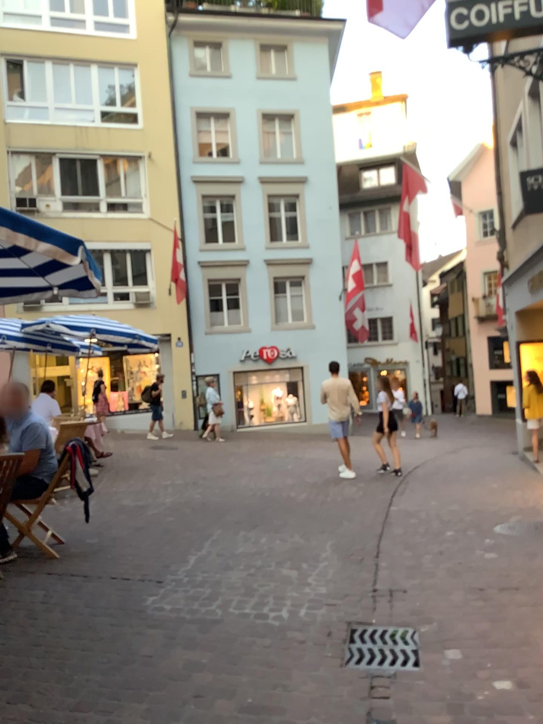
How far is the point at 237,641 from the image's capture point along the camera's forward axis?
10.1 feet

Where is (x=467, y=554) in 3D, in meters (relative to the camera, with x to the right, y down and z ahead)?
(1.42, 1.44, 4.29)

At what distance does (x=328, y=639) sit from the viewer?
3.12 m

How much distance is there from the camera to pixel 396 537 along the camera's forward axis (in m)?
4.79

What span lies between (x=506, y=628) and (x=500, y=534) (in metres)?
1.61

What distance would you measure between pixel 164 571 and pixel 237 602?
76 cm

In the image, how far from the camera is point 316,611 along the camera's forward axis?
11.4ft

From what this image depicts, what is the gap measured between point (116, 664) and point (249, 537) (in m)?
2.11

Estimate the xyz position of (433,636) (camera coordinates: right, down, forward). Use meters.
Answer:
(0.85, 1.47, 3.10)

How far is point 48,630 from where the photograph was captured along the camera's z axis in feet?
10.5

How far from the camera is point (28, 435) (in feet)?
14.9

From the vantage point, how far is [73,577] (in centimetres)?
402

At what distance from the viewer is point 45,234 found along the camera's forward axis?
2.73 metres

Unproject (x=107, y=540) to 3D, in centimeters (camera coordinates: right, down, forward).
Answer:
(-133, 152, 486)

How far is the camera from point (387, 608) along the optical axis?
3496 millimetres
